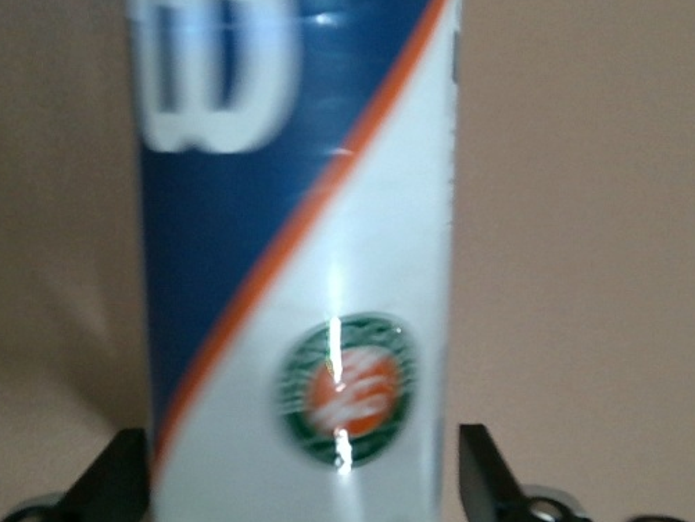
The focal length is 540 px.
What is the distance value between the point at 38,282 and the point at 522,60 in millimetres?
170

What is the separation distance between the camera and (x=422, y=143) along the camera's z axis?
99mm

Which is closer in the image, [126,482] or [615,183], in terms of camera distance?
[126,482]

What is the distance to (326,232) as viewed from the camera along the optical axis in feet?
0.31

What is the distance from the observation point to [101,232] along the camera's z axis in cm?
15.2

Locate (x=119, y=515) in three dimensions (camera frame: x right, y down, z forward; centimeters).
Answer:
(-5.5, 6.1, 13.0)

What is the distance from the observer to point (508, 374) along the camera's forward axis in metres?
0.21

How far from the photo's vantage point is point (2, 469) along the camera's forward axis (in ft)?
0.51

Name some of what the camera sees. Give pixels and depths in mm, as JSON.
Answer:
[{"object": "can", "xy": [310, 254], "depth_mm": 95}]

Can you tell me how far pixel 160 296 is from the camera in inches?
4.04

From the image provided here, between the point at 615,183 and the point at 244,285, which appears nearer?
the point at 244,285

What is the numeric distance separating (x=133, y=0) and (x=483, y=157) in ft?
0.41

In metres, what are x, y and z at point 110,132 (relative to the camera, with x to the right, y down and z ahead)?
(-0.067, -0.036, 0.148)

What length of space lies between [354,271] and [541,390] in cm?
14.7

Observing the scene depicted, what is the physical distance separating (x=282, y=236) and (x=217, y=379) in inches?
1.17

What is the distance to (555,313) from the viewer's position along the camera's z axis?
209 mm

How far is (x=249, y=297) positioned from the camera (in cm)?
9.6

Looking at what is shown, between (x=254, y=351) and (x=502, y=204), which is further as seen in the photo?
(x=502, y=204)
